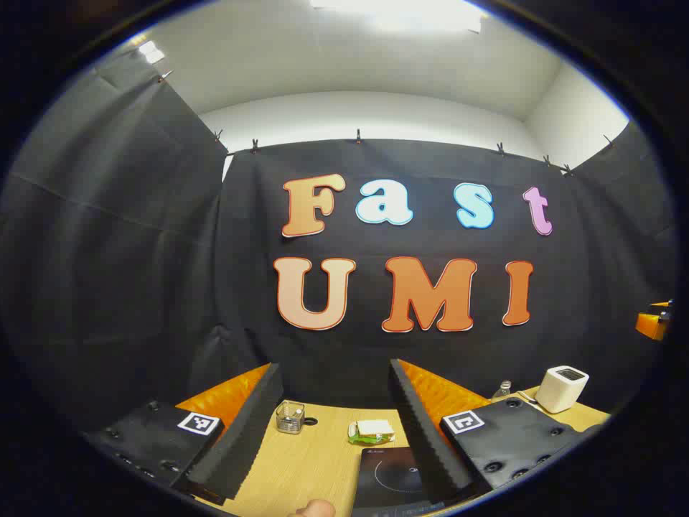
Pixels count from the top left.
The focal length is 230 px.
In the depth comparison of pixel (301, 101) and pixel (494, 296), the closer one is pixel (494, 296).
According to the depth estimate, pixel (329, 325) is 81.5 centimetres from the camera.
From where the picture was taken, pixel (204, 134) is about 78.9 centimetres away.
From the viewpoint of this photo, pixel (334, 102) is 142.6 centimetres away.
